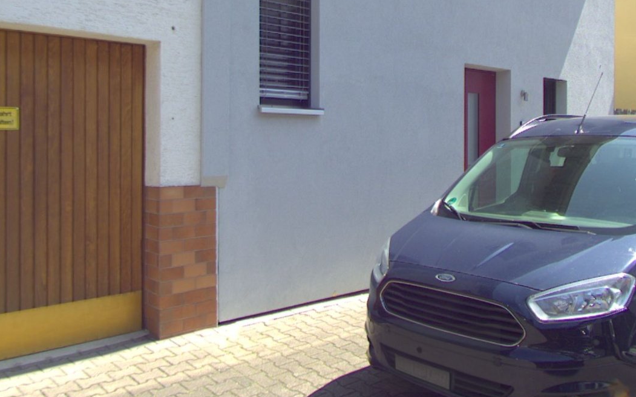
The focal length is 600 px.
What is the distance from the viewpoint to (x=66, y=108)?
4281 millimetres

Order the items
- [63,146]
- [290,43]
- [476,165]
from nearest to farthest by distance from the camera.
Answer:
[63,146]
[476,165]
[290,43]

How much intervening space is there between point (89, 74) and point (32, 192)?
3.03 feet

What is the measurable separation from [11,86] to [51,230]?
1.00 metres

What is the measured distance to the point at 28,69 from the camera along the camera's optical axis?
13.5ft

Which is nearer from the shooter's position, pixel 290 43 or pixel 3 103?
pixel 3 103

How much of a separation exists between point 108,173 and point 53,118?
56 centimetres

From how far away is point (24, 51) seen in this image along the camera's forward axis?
13.4 feet

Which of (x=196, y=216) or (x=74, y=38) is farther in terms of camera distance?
(x=196, y=216)

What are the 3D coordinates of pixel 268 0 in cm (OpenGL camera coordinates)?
(-44, 167, -514)

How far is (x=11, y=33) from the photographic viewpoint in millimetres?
4020

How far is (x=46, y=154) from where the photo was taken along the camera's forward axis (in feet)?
13.8

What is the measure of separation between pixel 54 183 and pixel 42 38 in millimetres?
993

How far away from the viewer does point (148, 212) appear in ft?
15.5

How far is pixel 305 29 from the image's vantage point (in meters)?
5.55

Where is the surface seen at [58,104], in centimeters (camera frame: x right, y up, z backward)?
(-187, 65, -425)

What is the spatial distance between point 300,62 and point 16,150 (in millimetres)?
2549

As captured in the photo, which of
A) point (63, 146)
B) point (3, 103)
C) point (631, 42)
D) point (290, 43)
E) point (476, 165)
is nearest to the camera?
point (3, 103)

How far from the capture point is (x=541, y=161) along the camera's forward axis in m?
4.86

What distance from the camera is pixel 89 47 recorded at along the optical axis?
4.37m

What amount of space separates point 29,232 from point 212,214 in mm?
1331

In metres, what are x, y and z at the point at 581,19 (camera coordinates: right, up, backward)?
(3.90, 2.57, -8.77)
